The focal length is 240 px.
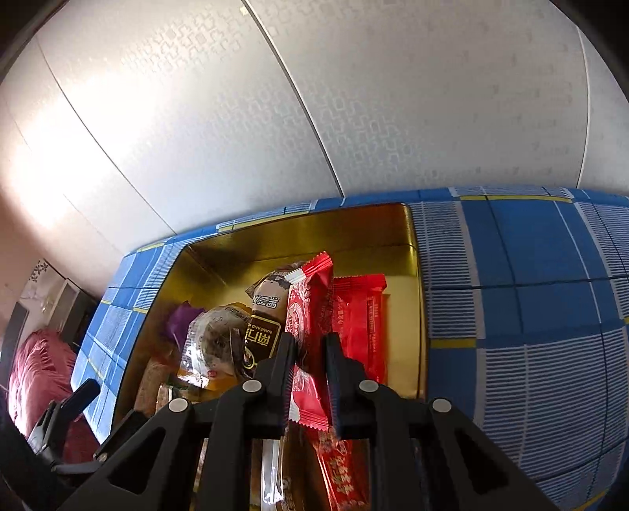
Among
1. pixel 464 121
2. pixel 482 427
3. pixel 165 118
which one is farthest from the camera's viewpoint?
pixel 165 118

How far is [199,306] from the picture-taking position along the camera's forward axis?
0.29 m

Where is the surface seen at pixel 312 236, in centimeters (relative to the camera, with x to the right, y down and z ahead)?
(0.3, -3.7, 23.7)

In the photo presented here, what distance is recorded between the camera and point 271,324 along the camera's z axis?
187mm

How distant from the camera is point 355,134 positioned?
25.1 cm

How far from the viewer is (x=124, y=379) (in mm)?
197

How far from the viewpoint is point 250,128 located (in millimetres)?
270

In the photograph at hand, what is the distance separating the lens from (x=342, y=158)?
0.936ft

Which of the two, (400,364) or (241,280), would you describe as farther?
(241,280)

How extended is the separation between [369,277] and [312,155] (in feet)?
0.63

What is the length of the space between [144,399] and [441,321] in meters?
0.30

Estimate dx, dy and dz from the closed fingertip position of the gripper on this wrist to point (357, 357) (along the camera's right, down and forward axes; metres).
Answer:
(0.032, 0.023, 0.031)

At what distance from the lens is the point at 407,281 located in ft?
0.64

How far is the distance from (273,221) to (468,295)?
0.19 meters

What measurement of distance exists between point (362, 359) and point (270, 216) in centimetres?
26.0

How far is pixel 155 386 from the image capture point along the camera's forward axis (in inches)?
7.94

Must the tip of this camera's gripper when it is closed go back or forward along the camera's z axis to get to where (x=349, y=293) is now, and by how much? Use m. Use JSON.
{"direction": "forward", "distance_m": 0.064}

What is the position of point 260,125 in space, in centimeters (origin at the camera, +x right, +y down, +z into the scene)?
(-6.4, -19.1, 26.6)

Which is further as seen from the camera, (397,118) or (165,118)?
(165,118)

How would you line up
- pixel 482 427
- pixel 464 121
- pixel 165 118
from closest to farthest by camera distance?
pixel 482 427 < pixel 464 121 < pixel 165 118

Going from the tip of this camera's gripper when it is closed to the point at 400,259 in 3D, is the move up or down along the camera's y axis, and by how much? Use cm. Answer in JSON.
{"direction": "up", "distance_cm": 5.0}

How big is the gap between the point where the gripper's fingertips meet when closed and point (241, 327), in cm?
9.4

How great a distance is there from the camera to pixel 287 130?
266 mm

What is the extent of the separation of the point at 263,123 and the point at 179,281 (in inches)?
9.20

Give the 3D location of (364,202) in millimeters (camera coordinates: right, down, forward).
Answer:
(66, -87, 281)

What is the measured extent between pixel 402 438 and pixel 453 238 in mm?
200
